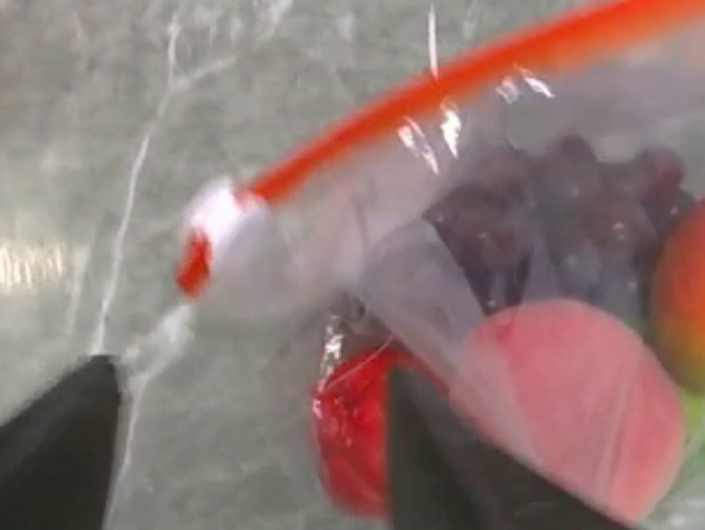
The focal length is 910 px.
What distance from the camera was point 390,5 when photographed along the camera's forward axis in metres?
0.377

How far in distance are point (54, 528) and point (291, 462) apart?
0.827 ft

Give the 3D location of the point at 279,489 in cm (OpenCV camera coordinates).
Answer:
(-2.8, 8.7, 34.6)

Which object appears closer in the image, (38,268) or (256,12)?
(38,268)

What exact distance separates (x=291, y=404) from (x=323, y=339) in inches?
1.11

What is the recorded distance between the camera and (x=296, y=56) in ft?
1.193

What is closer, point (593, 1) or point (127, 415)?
point (127, 415)

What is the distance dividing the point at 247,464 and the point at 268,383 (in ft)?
0.104

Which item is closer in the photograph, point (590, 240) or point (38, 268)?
point (590, 240)

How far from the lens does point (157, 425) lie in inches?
13.20

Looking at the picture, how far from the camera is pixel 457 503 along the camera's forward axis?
9.0 centimetres

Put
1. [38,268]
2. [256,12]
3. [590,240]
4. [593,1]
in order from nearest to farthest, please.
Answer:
[590,240] < [38,268] < [256,12] < [593,1]

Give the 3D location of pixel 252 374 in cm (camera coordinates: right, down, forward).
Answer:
(-3.9, 4.2, 34.7)

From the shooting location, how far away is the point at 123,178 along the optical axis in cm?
34.0

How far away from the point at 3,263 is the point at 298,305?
0.369 ft

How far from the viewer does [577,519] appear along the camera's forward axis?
86mm

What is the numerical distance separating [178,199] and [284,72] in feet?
0.221

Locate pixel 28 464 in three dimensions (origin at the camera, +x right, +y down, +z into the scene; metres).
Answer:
(-0.035, 0.021, 0.094)

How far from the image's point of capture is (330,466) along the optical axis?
0.342 m

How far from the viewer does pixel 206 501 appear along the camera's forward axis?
0.338 meters

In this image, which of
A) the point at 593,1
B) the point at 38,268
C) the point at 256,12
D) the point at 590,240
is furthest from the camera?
the point at 593,1

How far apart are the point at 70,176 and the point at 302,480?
147 millimetres

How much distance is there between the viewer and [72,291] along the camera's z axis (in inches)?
13.02
